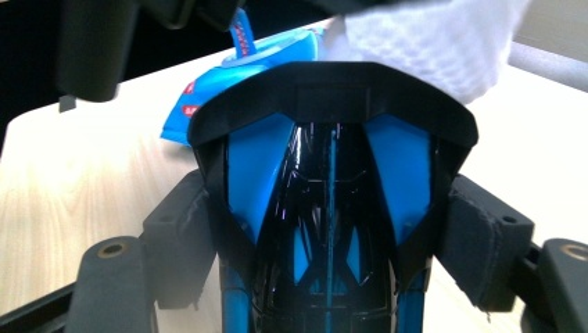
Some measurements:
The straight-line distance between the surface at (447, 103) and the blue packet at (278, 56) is 24.7 centimetres.
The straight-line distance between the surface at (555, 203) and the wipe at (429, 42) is 24.6 centimetres.
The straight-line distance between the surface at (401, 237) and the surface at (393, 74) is 3.9 centimetres.
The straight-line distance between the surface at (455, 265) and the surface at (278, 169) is 5.1 centimetres.
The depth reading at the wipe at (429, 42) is 7.4 centimetres.
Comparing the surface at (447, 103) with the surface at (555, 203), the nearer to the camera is the surface at (447, 103).
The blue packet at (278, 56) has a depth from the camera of 29.0 centimetres.
